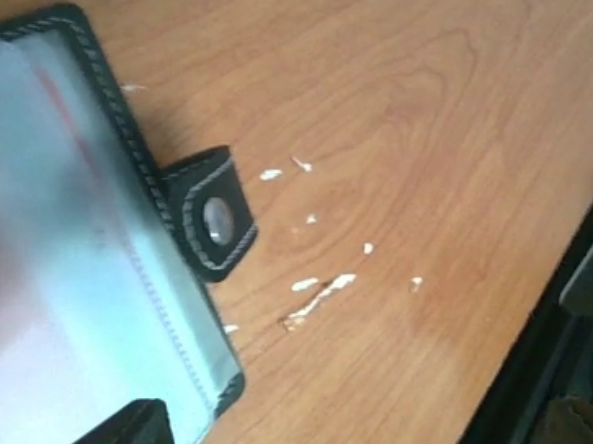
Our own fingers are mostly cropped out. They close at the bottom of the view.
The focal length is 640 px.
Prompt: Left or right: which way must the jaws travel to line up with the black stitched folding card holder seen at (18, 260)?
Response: Left

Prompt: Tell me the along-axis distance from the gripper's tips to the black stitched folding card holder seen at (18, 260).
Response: 0.030 m

